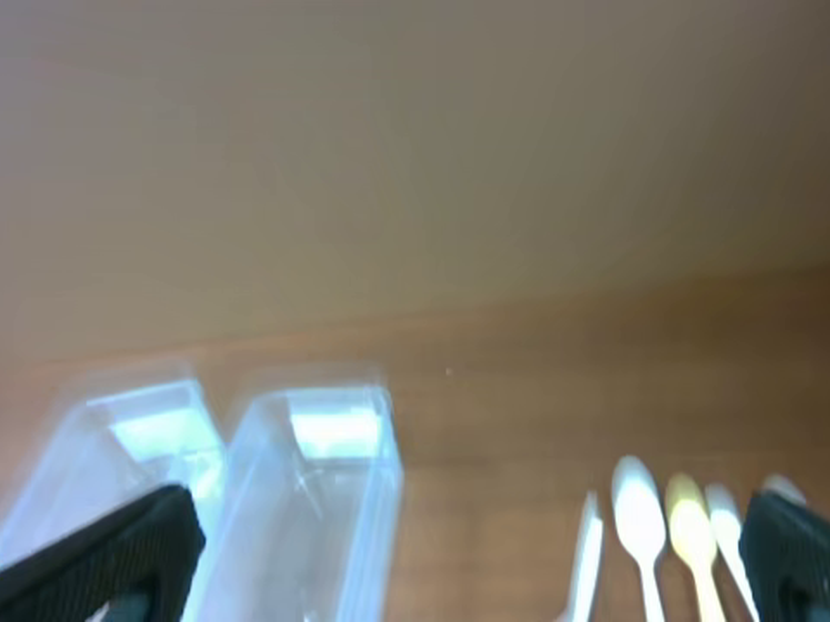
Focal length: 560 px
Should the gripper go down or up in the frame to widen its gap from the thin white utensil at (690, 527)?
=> up
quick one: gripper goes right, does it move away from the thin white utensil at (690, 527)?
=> no
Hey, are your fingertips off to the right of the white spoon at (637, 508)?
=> no
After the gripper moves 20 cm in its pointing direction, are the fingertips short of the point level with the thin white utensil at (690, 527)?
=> yes
